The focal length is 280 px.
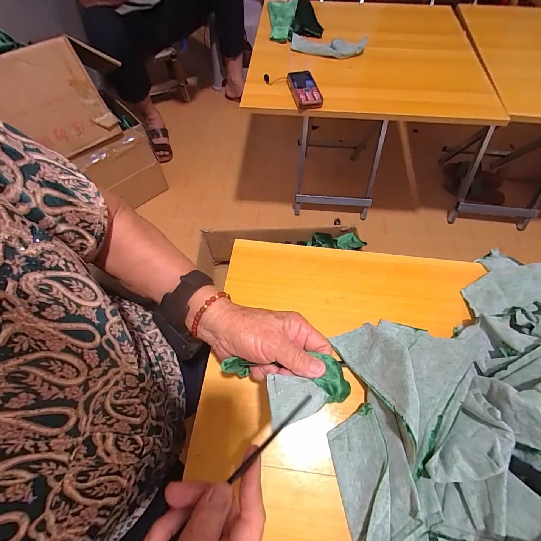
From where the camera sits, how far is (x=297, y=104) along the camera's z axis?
0.622 meters

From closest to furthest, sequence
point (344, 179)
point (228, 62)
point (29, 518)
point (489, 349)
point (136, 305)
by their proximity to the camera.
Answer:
point (29, 518) < point (489, 349) < point (136, 305) < point (344, 179) < point (228, 62)

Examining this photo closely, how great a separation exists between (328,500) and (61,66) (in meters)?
1.128

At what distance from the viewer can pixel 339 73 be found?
724 millimetres

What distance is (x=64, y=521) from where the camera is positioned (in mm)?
225

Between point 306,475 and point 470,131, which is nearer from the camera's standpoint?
point 306,475

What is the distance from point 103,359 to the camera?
9.84 inches

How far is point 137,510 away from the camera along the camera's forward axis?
33.7cm

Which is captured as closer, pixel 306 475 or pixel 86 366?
pixel 86 366

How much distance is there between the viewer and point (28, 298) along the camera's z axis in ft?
0.649

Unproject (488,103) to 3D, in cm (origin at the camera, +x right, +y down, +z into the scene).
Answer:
(50.0, -38.3, 64.0)

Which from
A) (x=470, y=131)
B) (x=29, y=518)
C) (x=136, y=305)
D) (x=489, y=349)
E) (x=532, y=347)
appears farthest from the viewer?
(x=470, y=131)

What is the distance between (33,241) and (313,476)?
0.343 metres

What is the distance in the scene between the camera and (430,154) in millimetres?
1286

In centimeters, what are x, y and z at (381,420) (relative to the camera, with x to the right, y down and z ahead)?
(12.3, 16.5, 30.8)

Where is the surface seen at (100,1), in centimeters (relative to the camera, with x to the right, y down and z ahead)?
(-55.3, -87.8, 91.1)

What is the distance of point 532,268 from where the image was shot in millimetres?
392

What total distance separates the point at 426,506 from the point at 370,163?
48.98 inches

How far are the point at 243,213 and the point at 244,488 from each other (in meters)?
1.096

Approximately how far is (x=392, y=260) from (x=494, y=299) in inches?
5.49

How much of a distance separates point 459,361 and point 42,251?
42.2 cm

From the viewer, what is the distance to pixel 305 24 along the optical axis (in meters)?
0.817

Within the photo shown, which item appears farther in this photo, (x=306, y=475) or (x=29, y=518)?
(x=306, y=475)
